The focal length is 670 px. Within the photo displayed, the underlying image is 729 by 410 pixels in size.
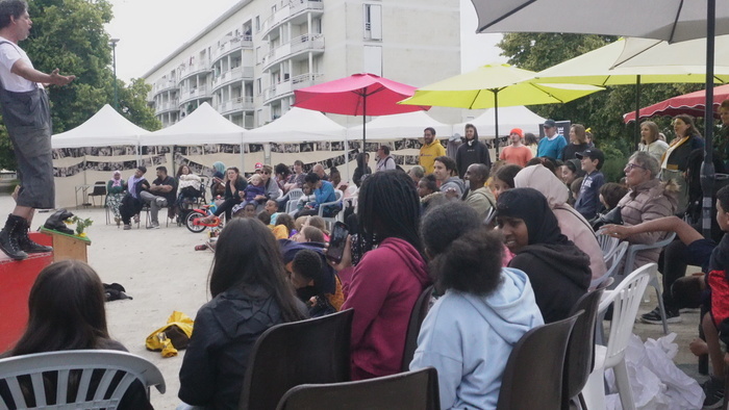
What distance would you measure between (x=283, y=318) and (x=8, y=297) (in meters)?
2.88

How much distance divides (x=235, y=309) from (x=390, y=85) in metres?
8.14

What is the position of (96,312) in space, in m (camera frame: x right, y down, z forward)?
(-0.89, 0.36, 2.23)

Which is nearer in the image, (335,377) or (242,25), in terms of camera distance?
(335,377)

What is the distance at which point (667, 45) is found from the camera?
21.9 feet

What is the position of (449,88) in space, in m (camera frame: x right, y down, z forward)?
(1.08, -1.47, 8.55)

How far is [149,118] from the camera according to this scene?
42406 mm

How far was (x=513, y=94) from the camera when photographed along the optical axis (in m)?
10.5

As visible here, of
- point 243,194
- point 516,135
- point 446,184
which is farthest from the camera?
point 243,194

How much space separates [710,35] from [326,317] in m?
2.97

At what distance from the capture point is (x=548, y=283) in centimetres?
282

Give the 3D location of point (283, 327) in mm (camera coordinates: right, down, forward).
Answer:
(-267, 405, 2230)

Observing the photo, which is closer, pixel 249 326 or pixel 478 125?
pixel 249 326

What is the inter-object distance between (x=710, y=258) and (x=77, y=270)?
3.16 meters

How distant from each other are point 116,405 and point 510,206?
6.20ft

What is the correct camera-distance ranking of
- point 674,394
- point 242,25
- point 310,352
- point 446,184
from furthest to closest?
point 242,25, point 446,184, point 674,394, point 310,352

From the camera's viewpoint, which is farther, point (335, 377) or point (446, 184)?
point (446, 184)

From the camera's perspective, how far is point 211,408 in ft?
8.36

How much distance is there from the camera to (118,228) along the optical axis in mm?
15953

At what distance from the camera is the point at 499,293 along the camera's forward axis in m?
2.14

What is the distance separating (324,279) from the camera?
4.09 meters

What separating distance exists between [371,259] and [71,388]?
1.17 m

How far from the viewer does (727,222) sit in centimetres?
351
